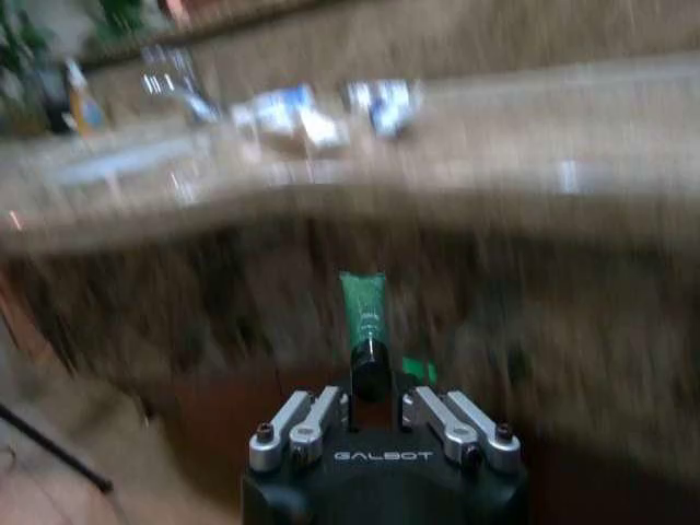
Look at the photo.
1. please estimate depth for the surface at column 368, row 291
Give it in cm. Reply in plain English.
The depth of the surface at column 368, row 291 is 24.9cm.
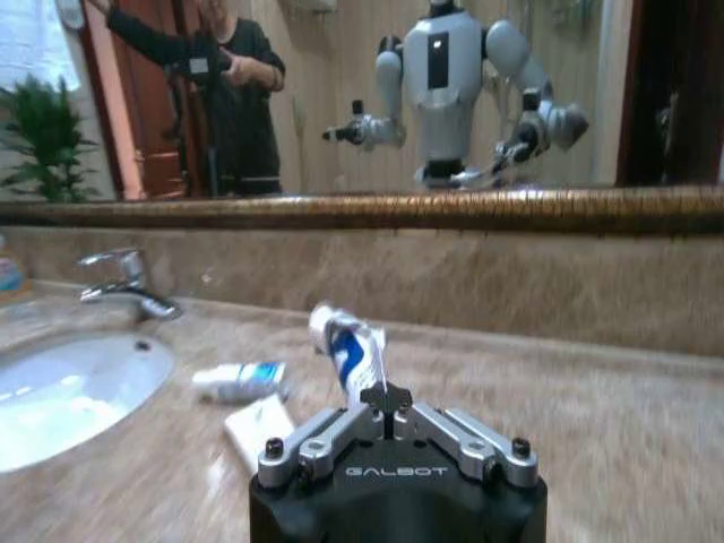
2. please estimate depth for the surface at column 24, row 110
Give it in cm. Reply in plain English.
The depth of the surface at column 24, row 110 is 116.7cm.
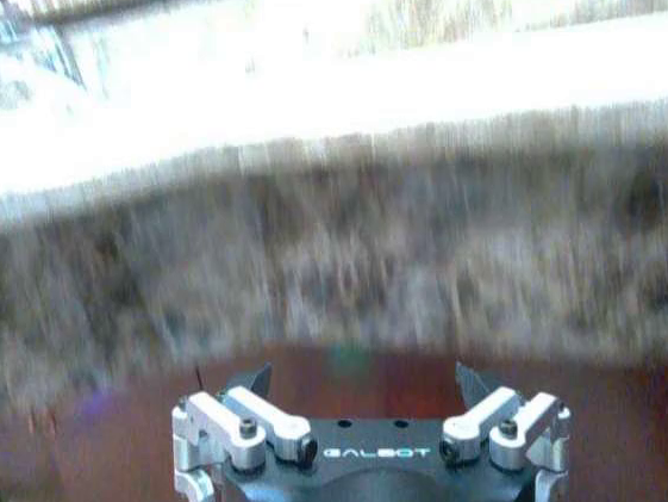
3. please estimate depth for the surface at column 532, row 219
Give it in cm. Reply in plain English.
The depth of the surface at column 532, row 219 is 37.3cm.
